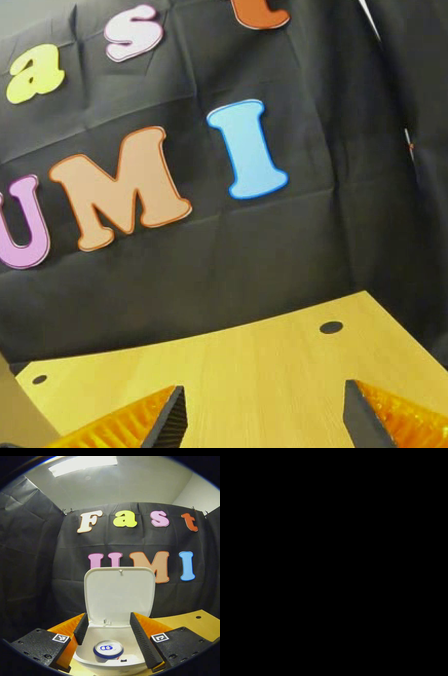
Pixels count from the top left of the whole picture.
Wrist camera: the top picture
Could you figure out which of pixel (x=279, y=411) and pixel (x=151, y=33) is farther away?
Pixel (x=151, y=33)
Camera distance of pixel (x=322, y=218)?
34.1 in
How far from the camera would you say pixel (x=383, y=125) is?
34.1 in
